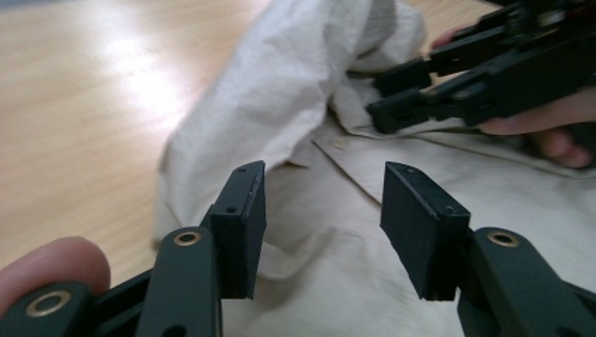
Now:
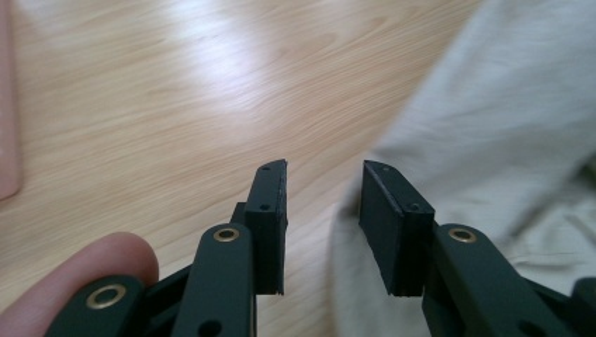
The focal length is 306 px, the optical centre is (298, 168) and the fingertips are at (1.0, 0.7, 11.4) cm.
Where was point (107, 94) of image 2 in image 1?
[38, 123]
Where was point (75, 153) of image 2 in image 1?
[7, 175]
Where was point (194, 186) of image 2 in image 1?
[131, 192]
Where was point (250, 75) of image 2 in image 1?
[178, 100]
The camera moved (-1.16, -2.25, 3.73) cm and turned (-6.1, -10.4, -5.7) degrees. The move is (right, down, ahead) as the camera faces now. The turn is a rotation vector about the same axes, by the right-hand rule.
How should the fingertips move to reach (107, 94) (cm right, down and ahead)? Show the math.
Same point in image 1: (38, 123)
Lens distortion: small
Corrected for the turn = (38, 123) rotated by (6.1, 10.4, 5.7) degrees = (123, 76)
Parallax in y = 76 - 94 = -18 px
Pixels from centre = 76 - 168 = -92 px
Depth = (focal length · move down - pixels from centre · move ahead) / parallax = (306 · (-2.25) - (-92) · 3.73) / (-18) = (-688.5 - (-343.16)) / (-18) = -345.34 / (-18) = 19.2 cm
Right of the camera = (x - centre x) · depth / focal length = (107 - 298) · 19.2 / 306 = -12.0 cm
Down from the camera = (y - centre y) · depth / focal length = (94 - 168) · 19.2 / 306 = -4.6 cm
From the fingertips = (right, down, depth) - fingertips = (-12.0, -4.6, 19.2) - (1.0, 0.7, 11.4) = (-13.0, -5.3, 7.8) cm
Between the fingers? no
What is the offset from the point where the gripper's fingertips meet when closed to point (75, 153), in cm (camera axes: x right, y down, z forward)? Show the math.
Same point in image 1: (7, 175)
Lens distortion: small
Corrected for the turn = (7, 175) rotated by (6.1, 10.4, 5.7) degrees = (98, 121)
Parallax in y = 121 - 153 = -32 px
Pixels from centre = 121 - 168 = -47 px
Depth = (focal length · move down - pixels from centre · move ahead) / parallax = (306 · (-2.25) - (-47) · 3.73) / (-32) = (-688.5 - (-175.31)) / (-32) = -513.19 / (-32) = 16.0 cm
Right of the camera = (x - centre x) · depth / focal length = (75 - 298) · 16.0 / 306 = -11.7 cm
Down from the camera = (y - centre y) · depth / focal length = (153 - 168) · 16.0 / 306 = -0.8 cm
From the fingertips = (right, down, depth) - fingertips = (-11.7, -0.8, 16.0) - (1.0, 0.7, 11.4) = (-12.7, -1.5, 4.6) cm
Between the fingers? no
